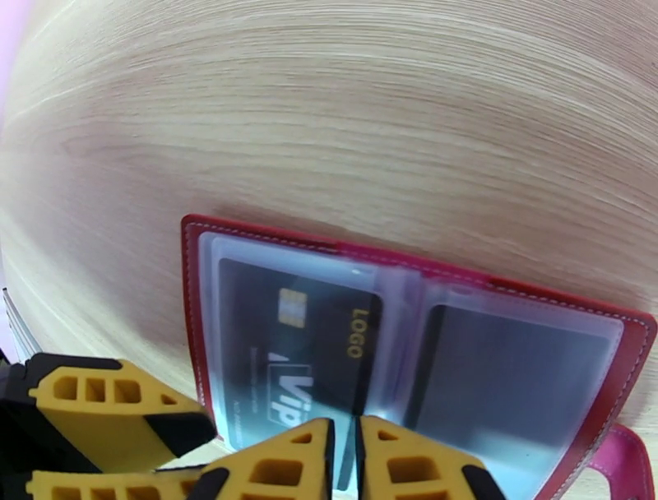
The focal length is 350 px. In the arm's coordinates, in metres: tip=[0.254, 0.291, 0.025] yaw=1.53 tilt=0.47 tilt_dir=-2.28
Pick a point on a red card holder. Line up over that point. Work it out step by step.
Red card holder: at (574, 464)
Where the gripper would land: (363, 409)
Error right in the image ≈ 0.077 m
Error up in the image ≈ -0.020 m
Image right, in the arm's axes = (cos(yaw), sin(yaw)) = (cos(1.53), sin(1.53)) = (0.041, 0.999)
Image up, in the arm's axes = (-sin(yaw), cos(yaw)) = (-0.999, 0.041)
Move = error right × image right + error up × image up = 0.077 × (0.041, 0.999) + (-0.020) × (-0.999, 0.041) = (0.023, 0.076) m
Target = tip + move = (0.254, 0.291) + (0.023, 0.076) = (0.277, 0.367) m
Length of the move = √(0.023² + 0.076²) = 0.079 m
Lined up already (within 0.02 m)? 0.079 ≥ 0.02, so no
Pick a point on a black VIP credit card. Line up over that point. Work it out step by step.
Black VIP credit card: at (298, 335)
Where the gripper would land: (363, 409)
Error right in the image ≈ -0.021 m
Error up in the image ≈ 0.023 m
Image right, in the arm's axes = (cos(yaw), sin(yaw)) = (cos(1.53), sin(1.53)) = (0.041, 0.999)
Image up, in the arm's axes = (-sin(yaw), cos(yaw)) = (-0.999, 0.041)
Move = error right × image right + error up × image up = -0.021 × (0.041, 0.999) + 0.023 × (-0.999, 0.041) = (-0.024, -0.020) m
Target = tip + move = (0.254, 0.291) + (-0.024, -0.020) = (0.230, 0.271) m
Length of the move = √((-0.024)² + (-0.020)²) = 0.031 m
Lined up already (within 0.02 m)? 0.031 ≥ 0.02, so no
